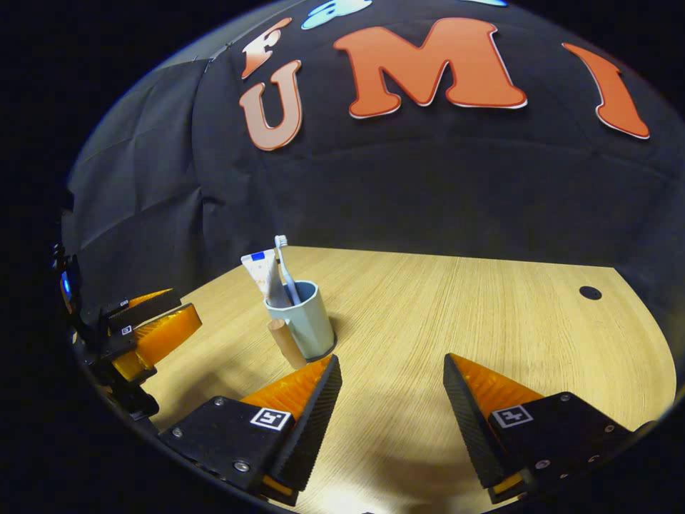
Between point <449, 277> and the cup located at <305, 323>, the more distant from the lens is point <449, 277>.
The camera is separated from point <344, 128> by 51.3 cm.
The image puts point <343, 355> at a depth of 34.6 cm.
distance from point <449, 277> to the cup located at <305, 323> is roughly 35.4 cm
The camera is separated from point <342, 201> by 63.8 cm.
